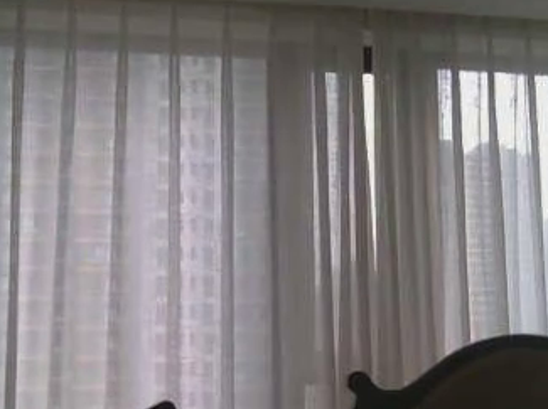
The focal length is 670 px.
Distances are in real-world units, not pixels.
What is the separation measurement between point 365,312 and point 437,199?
528 mm

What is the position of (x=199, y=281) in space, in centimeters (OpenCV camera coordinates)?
(-26.4, 27.5, 233.3)

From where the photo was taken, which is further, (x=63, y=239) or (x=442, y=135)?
(x=442, y=135)

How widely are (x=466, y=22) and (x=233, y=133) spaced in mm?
1057

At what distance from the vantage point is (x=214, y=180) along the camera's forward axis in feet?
7.934

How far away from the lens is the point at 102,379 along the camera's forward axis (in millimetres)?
2202

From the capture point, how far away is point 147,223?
234.0 centimetres

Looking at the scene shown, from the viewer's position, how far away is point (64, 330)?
7.259 ft

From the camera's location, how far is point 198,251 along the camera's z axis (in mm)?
2353

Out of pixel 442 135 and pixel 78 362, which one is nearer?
pixel 78 362

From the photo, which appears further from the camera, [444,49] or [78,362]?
[444,49]

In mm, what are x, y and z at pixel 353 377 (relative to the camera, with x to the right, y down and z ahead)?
(219, 480, 1806)

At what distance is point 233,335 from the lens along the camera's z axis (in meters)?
2.315

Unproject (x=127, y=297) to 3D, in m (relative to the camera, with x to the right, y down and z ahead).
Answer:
(-0.512, 0.323, 2.274)

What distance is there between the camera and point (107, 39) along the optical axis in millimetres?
2450

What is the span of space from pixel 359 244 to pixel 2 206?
128.5cm

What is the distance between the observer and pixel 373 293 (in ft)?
8.053

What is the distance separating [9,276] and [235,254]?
0.788 meters

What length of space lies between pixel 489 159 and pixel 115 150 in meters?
1.433

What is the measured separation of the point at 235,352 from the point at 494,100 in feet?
4.687

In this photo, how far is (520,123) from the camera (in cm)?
271.4
